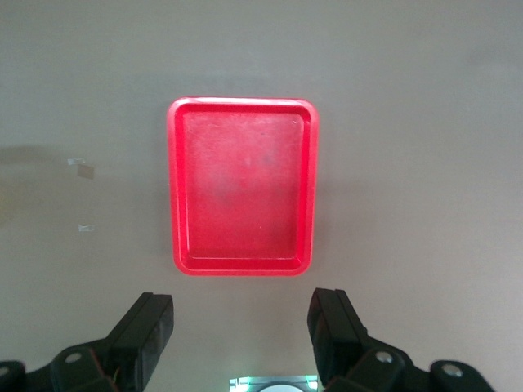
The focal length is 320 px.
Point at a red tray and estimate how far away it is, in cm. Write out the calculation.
Location: (243, 153)
Opposite edges: (242, 98), (242, 274)
Size in the image = 274 - 98 = 176 px
Physical size ≈ 32.8 cm
Distance from the camera = focal length × physical size / size in the image = 320 × 32.8 / 176 = 59.6 cm
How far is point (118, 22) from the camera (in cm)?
53.5
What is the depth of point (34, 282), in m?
0.64
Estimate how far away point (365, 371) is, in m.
0.13
